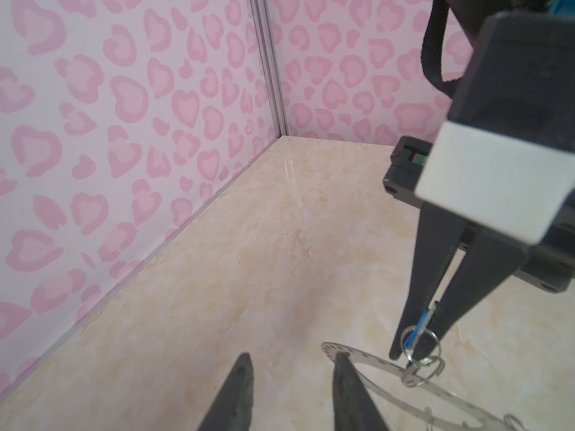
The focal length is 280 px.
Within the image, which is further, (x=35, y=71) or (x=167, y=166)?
(x=167, y=166)

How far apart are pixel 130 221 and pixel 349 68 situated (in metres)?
0.599

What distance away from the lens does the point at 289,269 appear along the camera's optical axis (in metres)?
0.469

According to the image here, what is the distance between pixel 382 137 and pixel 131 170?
1.996ft

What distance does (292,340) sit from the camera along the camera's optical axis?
14.97 inches

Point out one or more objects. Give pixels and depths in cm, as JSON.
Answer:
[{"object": "blue-tagged key", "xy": [424, 319], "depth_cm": 13.9}]

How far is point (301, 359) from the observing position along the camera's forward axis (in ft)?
1.181

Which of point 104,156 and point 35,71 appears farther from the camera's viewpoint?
point 104,156

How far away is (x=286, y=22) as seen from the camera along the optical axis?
709 millimetres

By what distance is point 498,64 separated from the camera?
0.064 meters

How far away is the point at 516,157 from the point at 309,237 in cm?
45.4

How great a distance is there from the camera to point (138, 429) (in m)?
0.337

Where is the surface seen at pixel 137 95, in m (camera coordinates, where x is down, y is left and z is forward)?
(-0.200, 0.266, 0.501)

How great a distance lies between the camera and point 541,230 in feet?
0.207

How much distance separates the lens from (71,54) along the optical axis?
0.410 m

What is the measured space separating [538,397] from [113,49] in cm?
70.5

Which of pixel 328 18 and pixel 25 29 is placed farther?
pixel 328 18

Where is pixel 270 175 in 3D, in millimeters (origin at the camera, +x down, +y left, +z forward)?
(-94, 41, 694)
